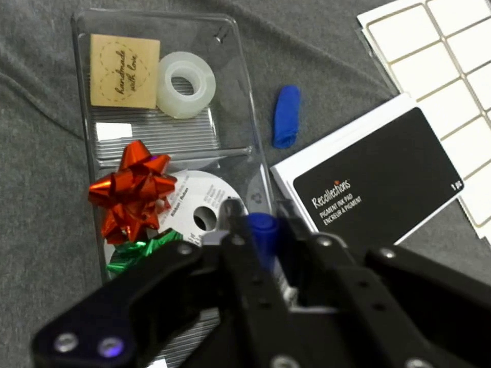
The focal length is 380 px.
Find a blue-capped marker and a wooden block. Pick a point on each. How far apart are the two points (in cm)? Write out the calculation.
Blue-capped marker: pixel (265, 240), depth ≈ 15.4 cm
Wooden block: pixel (125, 72), depth ≈ 28.3 cm
Offset in the image plane ≈ 13.5 cm
Depth offset = 28.3 - 15.4 = 12.9 cm
Total distance = √(offset in the image plane² + depth offset²) = √(13.5² + 12.9²) = 18.7 cm
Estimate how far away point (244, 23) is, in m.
0.364
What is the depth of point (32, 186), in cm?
27.5
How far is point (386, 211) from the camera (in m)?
0.357
